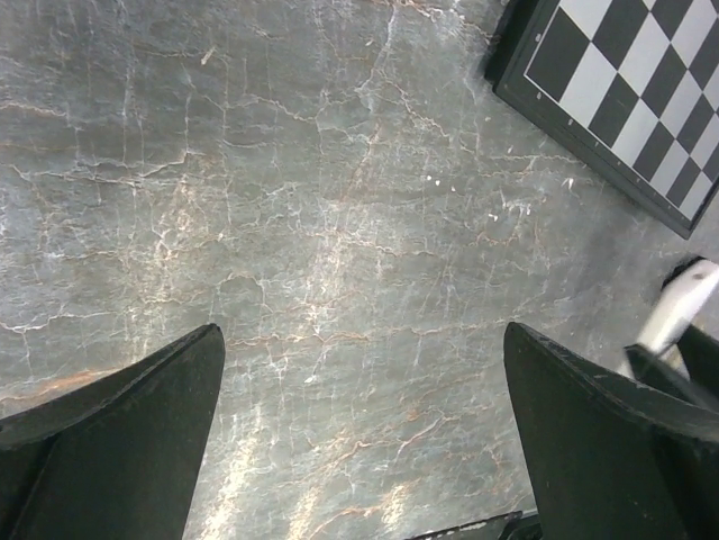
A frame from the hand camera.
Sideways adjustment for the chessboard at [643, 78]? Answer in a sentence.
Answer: The lateral shift required before the jaws line up with the chessboard is 173 mm right.
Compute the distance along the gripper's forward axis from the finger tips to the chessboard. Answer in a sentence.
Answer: The approach-axis offset between the TCP and the chessboard is 200 mm.
